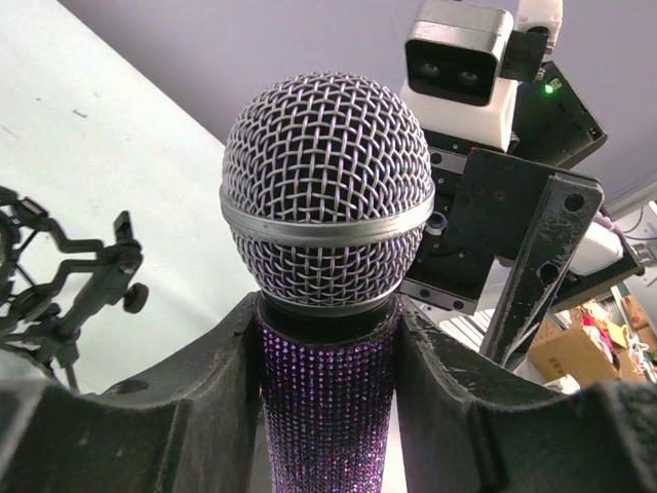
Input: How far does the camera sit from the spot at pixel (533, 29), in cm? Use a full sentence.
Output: The spot at pixel (533, 29) lies at roughly 19 cm from the camera.
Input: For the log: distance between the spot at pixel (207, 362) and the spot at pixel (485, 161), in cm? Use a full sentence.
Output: A string stretched from the spot at pixel (207, 362) to the spot at pixel (485, 161) would measure 17 cm.
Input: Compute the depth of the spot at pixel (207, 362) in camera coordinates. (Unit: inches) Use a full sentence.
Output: Seen from the camera, the spot at pixel (207, 362) lies at a depth of 3 in.
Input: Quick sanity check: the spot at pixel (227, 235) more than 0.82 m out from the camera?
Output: no
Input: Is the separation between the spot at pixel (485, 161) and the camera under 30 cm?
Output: yes
